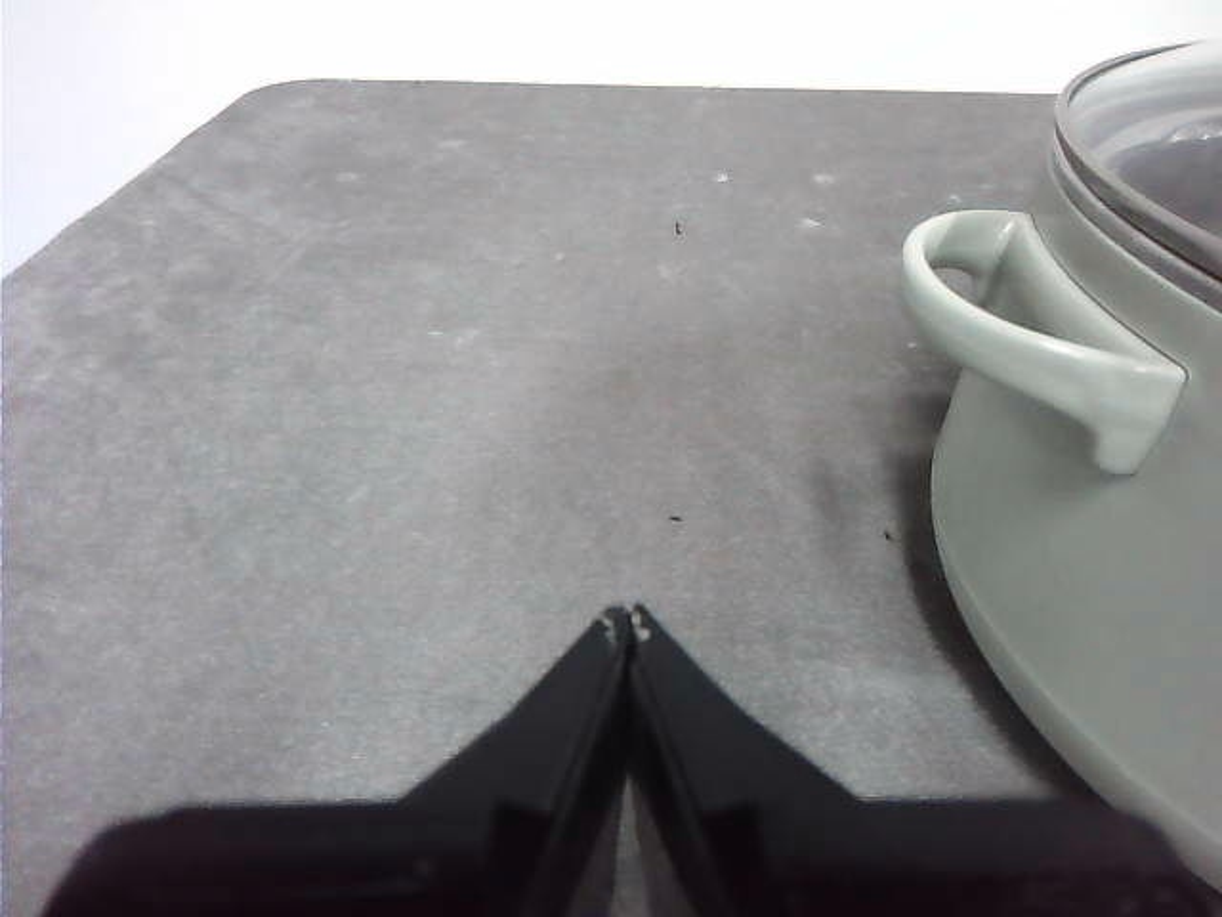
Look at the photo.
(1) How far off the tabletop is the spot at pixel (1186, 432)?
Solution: about 4.3 inches
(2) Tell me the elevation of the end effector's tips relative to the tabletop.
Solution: about 3.9 inches
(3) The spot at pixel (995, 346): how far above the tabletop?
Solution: about 4.6 inches
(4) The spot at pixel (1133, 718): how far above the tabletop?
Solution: about 2.0 inches
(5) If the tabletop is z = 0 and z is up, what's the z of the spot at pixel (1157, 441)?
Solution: about 4.2 inches
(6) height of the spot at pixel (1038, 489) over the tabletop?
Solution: about 3.0 inches
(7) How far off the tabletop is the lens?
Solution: about 8.0 inches
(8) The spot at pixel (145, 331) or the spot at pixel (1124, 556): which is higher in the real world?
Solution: the spot at pixel (1124, 556)
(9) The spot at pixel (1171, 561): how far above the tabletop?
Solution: about 3.4 inches
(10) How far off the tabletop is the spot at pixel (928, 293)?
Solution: about 4.7 inches
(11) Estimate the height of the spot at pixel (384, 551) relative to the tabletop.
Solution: about 0.0 inches
